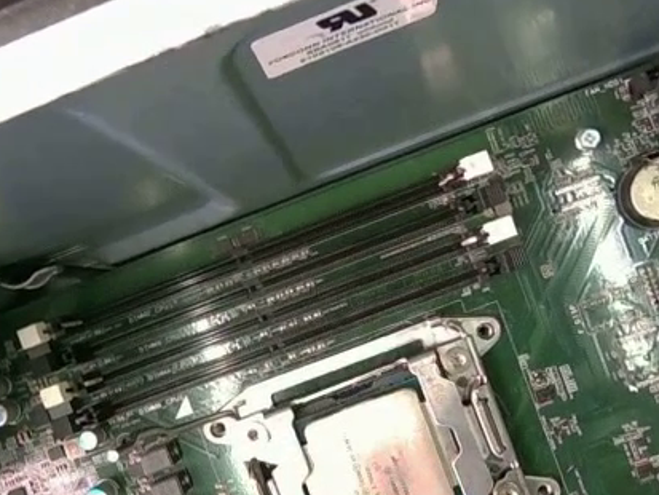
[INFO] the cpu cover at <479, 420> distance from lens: 20 cm
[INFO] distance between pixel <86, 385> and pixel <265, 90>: 13 cm
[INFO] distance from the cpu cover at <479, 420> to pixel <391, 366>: 3 cm
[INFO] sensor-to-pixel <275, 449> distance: 20 cm
